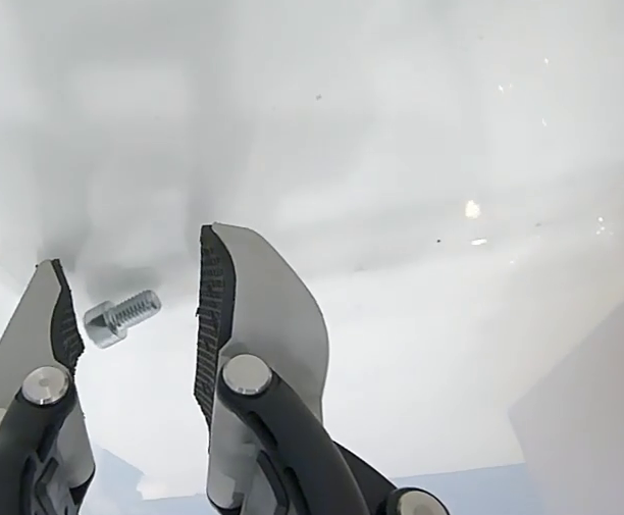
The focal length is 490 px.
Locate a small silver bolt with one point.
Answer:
(121, 314)

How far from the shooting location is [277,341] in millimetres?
96

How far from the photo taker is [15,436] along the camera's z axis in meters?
0.069

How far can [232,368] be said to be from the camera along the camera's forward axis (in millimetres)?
85

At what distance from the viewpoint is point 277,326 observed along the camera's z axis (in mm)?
97
